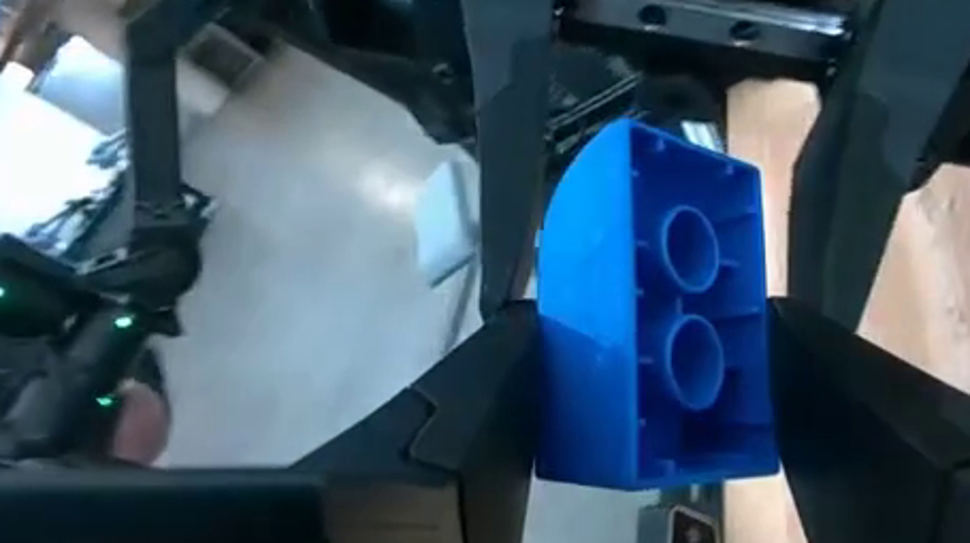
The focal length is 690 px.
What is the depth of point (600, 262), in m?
0.093
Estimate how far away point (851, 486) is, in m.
0.074
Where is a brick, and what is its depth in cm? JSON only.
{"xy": [657, 316], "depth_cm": 9.5}
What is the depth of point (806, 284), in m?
0.121
